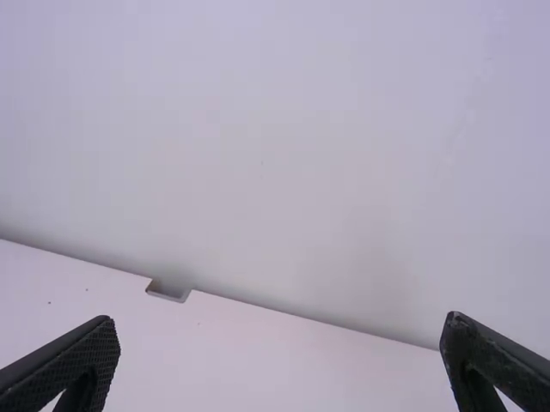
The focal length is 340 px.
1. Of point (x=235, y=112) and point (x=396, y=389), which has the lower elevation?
point (x=396, y=389)
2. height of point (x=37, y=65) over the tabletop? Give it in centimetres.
29.1
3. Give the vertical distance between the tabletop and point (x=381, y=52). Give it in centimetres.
37.5
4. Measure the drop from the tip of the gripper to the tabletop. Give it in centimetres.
32.4
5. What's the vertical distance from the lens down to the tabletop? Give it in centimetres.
40.3
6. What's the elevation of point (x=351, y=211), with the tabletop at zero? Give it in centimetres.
19.0
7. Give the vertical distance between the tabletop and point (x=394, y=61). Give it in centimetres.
37.0
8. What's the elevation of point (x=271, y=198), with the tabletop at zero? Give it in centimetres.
18.1
